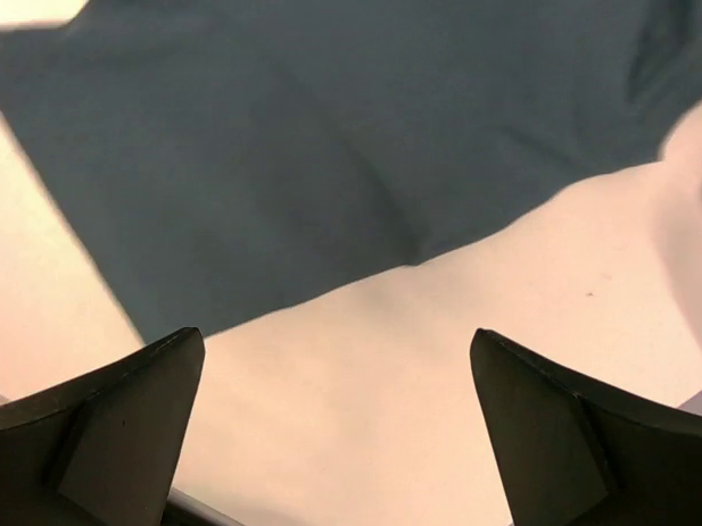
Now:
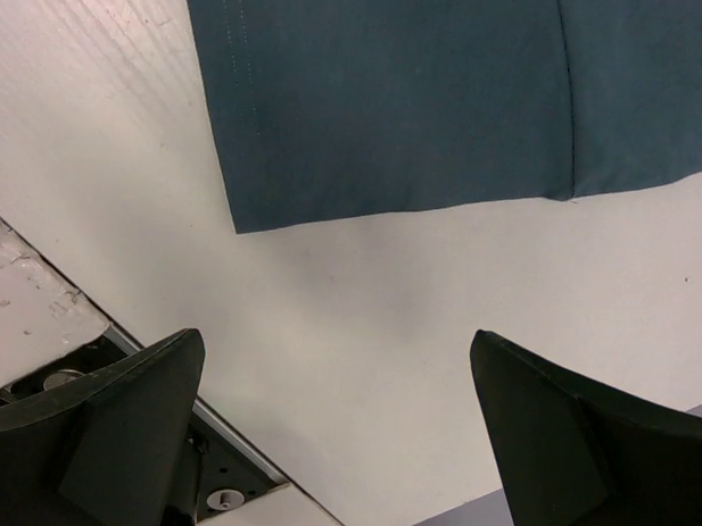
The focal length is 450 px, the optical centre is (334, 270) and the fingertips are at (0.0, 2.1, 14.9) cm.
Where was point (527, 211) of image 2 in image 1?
[397, 278]
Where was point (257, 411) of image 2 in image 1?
[236, 494]
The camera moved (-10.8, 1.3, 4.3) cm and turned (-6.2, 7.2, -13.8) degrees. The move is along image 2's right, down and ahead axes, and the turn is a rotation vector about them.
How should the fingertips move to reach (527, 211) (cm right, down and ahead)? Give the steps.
Same point in image 1: (397, 278)
Lens distortion: small
Corrected for the turn = (397, 278) rotated by (6.2, -7.2, 13.8) degrees = (343, 238)
Parallax in x = 343 - 527 = -184 px
Pixels from centre = 343 - 334 = 9 px
Depth = (focal length × move right - pixels from centre × move ahead) / parallax = (450 × (-10.8) - 9 × 4.3) / (-184) = (-4860 - 38.7) / (-184) = -4898.7 / (-184) = 26.6 cm
Right of the camera = (x - centre x) × depth / focal length = (527 - 334) × 26.6 / 450 = 11.4 cm
Down from the camera = (y - centre y) × depth / focal length = (211 - 270) × 26.6 / 450 = -3.5 cm
From the fingertips = (right, down, depth) - fingertips = (11.4, -3.5, 26.6) - (0.0, 2.1, 14.9) = (11.4, -5.6, 11.7) cm
Between the fingers? no
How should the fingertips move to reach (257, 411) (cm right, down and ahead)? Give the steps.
Same point in image 1: (236, 494)
Lens distortion: small
Corrected for the turn = (236, 494) rotated by (6.2, -7.2, 13.8) degrees = (135, 409)
Parallax in x = 135 - 257 = -122 px
Pixels from centre = 135 - 334 = -199 px
Depth = (focal length × move right - pixels from centre × move ahead) / parallax = (450 × (-10.8) - (-199) × 4.3) / (-122) = (-4860 - (-855.7)) / (-122) = -4004.3 / (-122) = 32.8 cm
Right of the camera = (x - centre x) × depth / focal length = (257 - 334) × 32.8 / 450 = -5.6 cm
Down from the camera = (y - centre y) × depth / focal length = (411 - 270) × 32.8 / 450 = 10.3 cm
From the fingertips = (right, down, depth) - fingertips = (-5.6, 10.3, 32.8) - (0.0, 2.1, 14.9) = (-5.6, 8.2, 17.9) cm
Between the fingers? no
